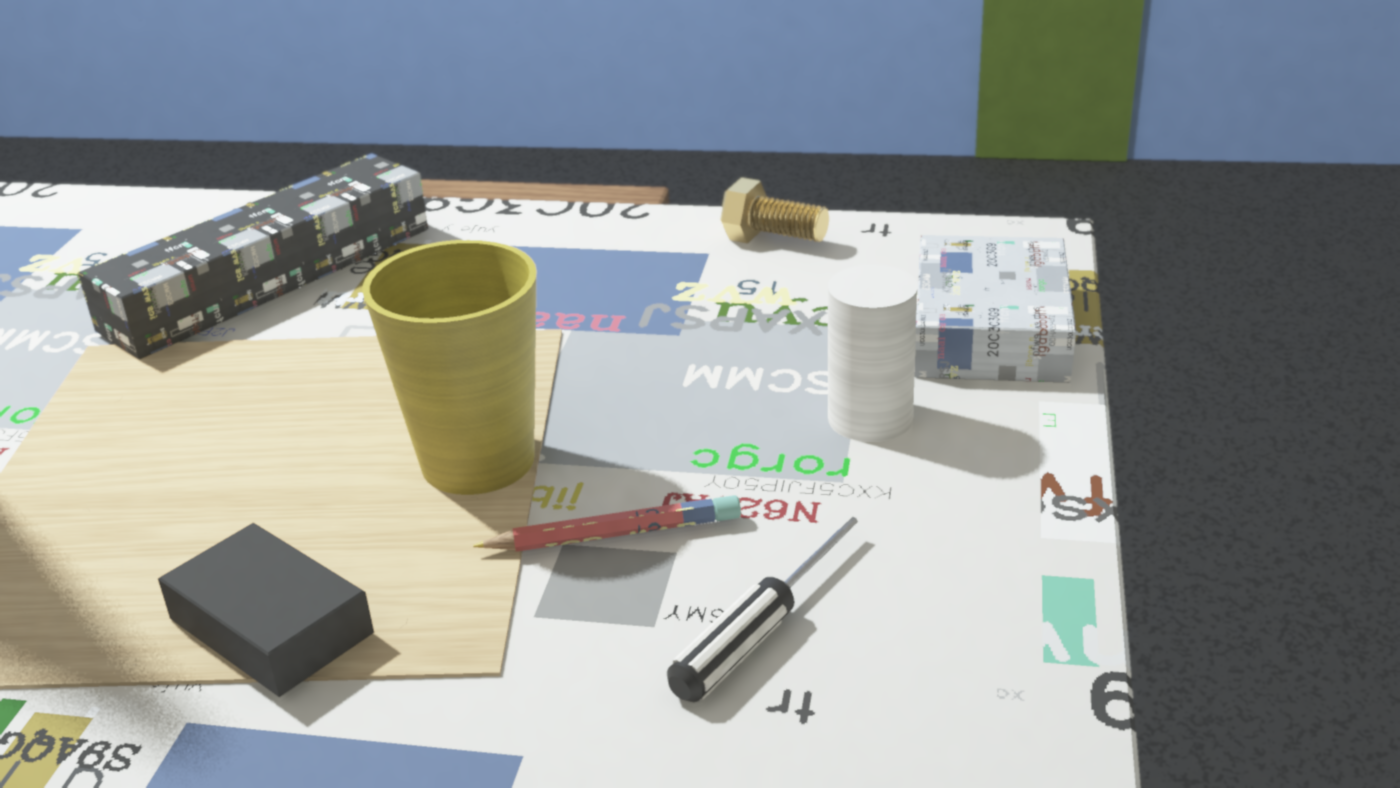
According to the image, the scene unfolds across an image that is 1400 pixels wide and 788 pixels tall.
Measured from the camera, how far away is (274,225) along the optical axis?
82.6cm

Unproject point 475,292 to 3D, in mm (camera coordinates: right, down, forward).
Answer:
(-100, -45, 679)

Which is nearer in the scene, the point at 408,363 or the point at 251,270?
the point at 408,363

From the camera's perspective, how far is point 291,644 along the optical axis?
0.56 m

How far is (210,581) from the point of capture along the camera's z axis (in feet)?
1.94

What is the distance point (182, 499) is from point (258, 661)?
142 mm

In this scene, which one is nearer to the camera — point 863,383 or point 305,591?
point 305,591

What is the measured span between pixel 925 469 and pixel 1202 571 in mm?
1344

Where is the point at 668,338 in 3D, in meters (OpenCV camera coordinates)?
(-0.016, -0.028, 0.781)

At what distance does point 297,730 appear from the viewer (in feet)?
1.82

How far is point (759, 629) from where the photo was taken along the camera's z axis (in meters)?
0.57

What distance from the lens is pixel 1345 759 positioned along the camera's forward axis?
63.97 inches

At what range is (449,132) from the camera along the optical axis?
3.14 meters

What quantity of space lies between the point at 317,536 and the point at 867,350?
25.1cm

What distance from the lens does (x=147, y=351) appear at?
2.577ft

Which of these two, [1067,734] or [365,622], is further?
[365,622]

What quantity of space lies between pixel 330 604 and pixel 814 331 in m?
0.30
